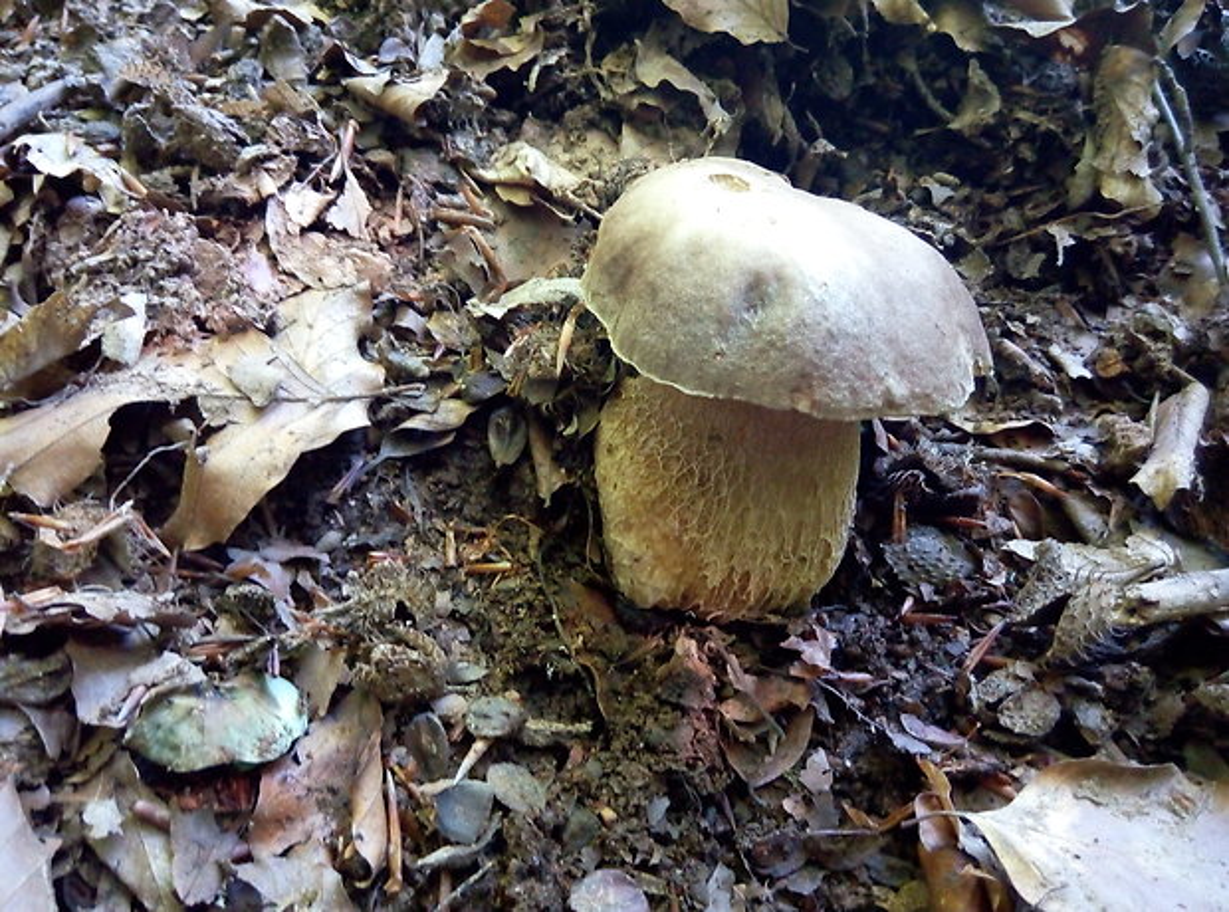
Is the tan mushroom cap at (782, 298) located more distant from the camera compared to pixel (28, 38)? No
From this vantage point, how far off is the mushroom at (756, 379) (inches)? 9.6 in
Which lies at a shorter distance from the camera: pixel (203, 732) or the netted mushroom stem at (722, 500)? Pixel (203, 732)
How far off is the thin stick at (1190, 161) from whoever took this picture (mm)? 361 mm
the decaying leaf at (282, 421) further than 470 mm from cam No
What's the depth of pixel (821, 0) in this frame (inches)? 15.2 in
